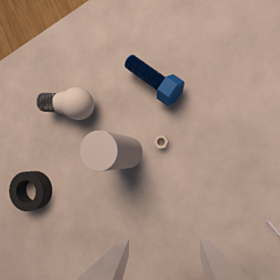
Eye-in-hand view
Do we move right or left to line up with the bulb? Left.
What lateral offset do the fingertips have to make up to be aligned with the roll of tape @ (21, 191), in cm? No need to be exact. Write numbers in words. Left by twenty-one centimetres.
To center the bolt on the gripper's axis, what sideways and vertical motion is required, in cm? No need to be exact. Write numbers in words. Left by one centimetre, then up by thirteen centimetres.
